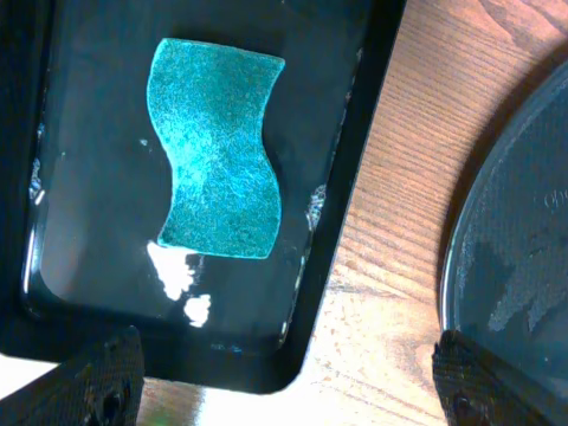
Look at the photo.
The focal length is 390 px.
Q1. How much farther away does the spot at 521,357 sit than the spot at 20,395?
a) 456 mm b) 1838 mm c) 916 mm d) 227 mm
A1. d

Q2. Say whether the spot at 423,323 is located less than 700 mm from the camera that shot this.
a) Yes b) No
A2. a

Q3. Can you estimate how far the spot at 134,283 is from the spot at 11,276?
a) 45 mm b) 70 mm
A3. b

Q4. Is it more than 600 mm from the camera to the spot at 134,283?
a) No b) Yes
A4. a

Q5. depth from camera for the spot at 11,276
a) 123 mm b) 231 mm c) 65 mm
A5. b

Q6. Say whether the spot at 496,55 is located less than 400 mm from the camera that shot this.
a) No b) Yes
A6. b

Q7. How far does the spot at 98,59 lie from the point of view of this shot?
a) 116 mm b) 62 mm c) 218 mm d) 33 mm
A7. c

Q8. Give an estimate of the distance between the spot at 98,59 and the spot at 521,357.
a) 355 mm b) 671 mm
A8. a

